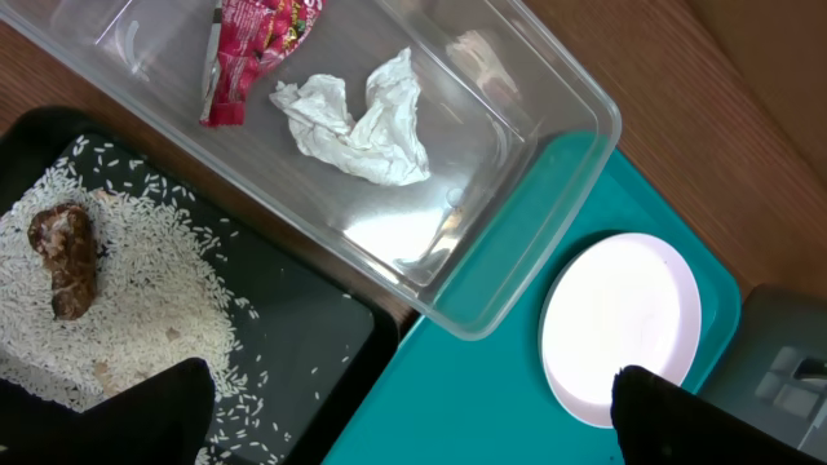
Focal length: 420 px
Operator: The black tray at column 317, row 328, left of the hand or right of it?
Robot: Left.
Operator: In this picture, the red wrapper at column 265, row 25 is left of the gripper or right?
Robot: Left.
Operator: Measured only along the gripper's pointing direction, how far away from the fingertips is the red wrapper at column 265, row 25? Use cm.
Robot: 24.0 cm.
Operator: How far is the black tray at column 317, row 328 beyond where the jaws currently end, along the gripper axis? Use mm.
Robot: 191 mm.
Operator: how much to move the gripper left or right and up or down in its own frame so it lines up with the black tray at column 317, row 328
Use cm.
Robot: Left 7.7 cm; down 13.9 cm.
